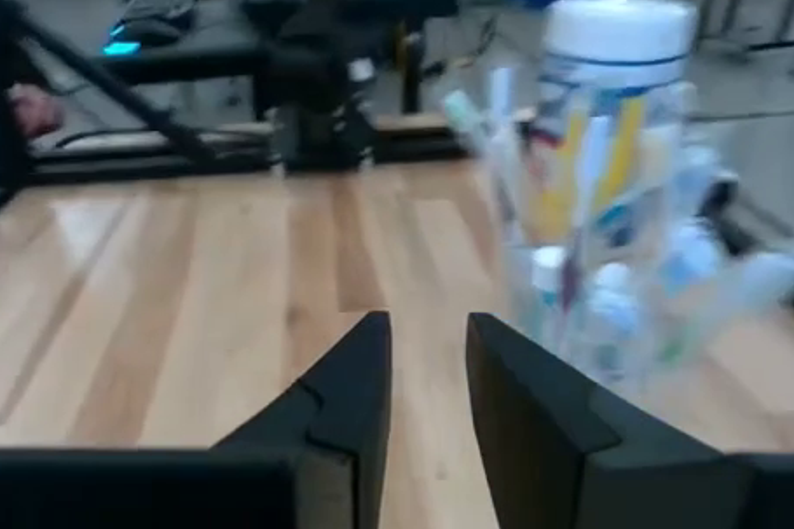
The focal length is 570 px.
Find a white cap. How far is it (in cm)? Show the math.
Location: (606, 27)
Edges: (549, 24), (694, 31)
Span in the image = √((694 - 549)² + (31 - 24)²) = 145 px
Physical span ≈ 10.5 cm
Distance from the camera = focal length × physical span / span in the image = 570 × 10.5 / 145 = 41.3 cm
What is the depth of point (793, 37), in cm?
432.3
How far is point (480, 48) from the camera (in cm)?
457.6
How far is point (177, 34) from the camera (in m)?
1.043
